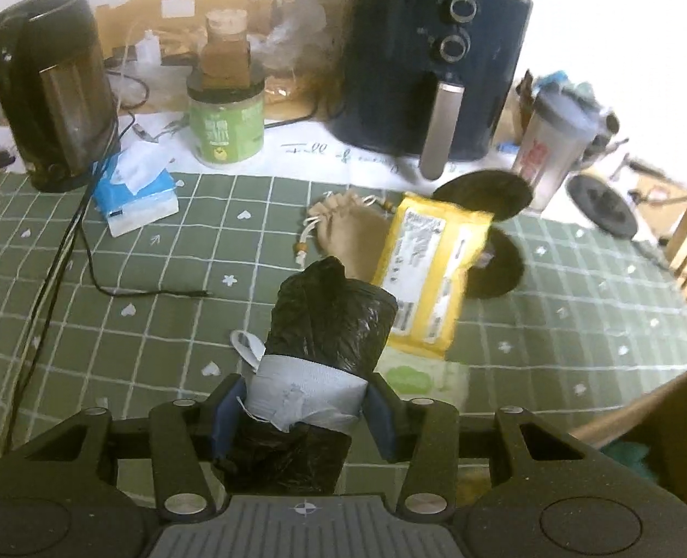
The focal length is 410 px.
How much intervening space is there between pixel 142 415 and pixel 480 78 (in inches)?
21.06

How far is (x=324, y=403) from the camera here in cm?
13.1

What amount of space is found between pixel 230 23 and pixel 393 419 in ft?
1.517

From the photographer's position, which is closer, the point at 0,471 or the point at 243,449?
the point at 0,471

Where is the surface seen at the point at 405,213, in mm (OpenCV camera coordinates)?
(57, -60, 364)

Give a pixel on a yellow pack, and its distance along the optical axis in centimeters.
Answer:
[428, 275], 34.8 centimeters

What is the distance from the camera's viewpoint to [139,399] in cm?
30.9

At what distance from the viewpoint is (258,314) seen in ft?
1.245

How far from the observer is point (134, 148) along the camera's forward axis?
42.1cm

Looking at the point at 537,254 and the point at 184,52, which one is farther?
the point at 184,52

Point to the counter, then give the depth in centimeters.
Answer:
(100,341), 33.4 centimeters

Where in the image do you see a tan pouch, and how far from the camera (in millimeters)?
(351, 232), 436 millimeters

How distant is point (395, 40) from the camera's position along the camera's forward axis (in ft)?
1.390

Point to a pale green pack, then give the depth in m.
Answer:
[422, 379], 0.341 m

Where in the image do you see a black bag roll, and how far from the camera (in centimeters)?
(330, 316), 14.5 centimeters

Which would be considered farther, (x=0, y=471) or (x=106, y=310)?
(x=106, y=310)

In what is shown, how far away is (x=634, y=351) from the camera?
16.61 inches

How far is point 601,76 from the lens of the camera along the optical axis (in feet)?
2.386

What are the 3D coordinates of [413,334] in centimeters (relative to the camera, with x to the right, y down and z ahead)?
(6.3, 4.9, 35.6)

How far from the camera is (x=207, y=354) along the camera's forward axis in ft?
1.140

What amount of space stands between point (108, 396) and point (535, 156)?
0.552 meters

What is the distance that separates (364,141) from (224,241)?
0.256 m
